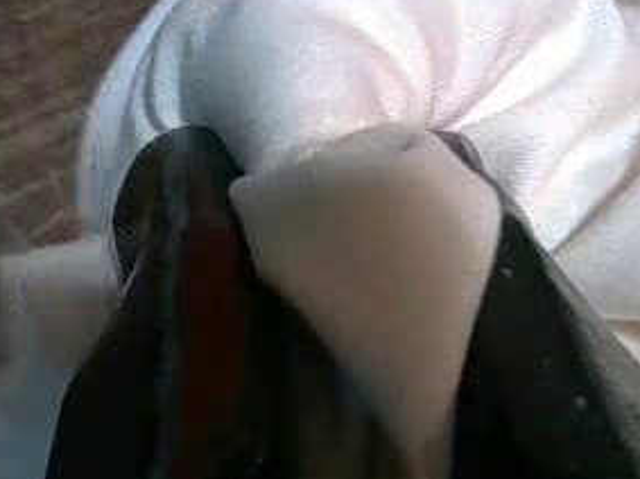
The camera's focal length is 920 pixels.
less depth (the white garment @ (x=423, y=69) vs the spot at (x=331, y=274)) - the spot at (x=331, y=274)
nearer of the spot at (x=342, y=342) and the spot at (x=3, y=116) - the spot at (x=342, y=342)
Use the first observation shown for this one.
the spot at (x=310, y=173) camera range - 68mm
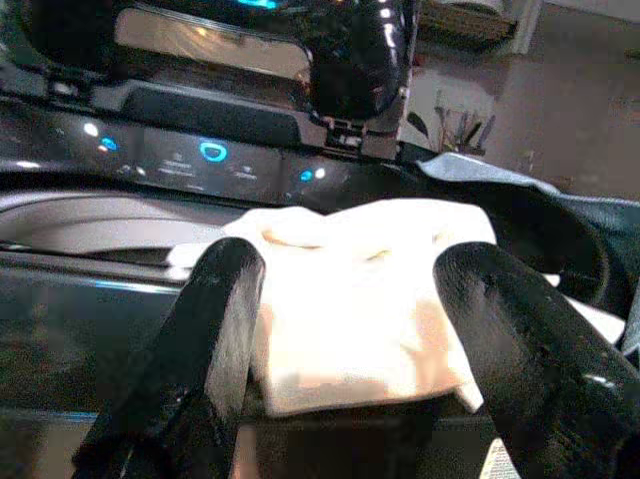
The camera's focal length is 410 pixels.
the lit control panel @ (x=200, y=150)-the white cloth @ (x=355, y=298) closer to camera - the white cloth
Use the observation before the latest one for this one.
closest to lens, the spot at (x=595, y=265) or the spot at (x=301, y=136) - the spot at (x=301, y=136)
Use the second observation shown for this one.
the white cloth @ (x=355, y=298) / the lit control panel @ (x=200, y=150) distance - 410mm
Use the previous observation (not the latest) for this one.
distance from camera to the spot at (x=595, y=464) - 59mm
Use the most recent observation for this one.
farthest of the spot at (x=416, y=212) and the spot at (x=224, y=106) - the spot at (x=224, y=106)
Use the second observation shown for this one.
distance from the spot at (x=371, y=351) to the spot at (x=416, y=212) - 64mm
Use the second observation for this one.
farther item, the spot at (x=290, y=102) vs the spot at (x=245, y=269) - the spot at (x=290, y=102)
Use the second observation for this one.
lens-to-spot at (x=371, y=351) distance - 122mm
